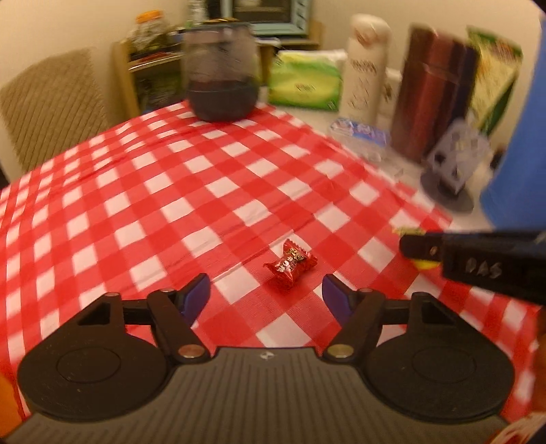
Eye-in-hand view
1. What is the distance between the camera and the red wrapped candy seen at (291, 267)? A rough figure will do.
7 in
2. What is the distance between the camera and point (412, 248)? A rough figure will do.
6 in
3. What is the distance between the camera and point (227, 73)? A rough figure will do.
13 in
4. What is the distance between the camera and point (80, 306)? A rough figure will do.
6 in
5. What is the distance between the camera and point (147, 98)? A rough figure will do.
39 in
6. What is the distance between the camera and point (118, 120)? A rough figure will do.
40 in
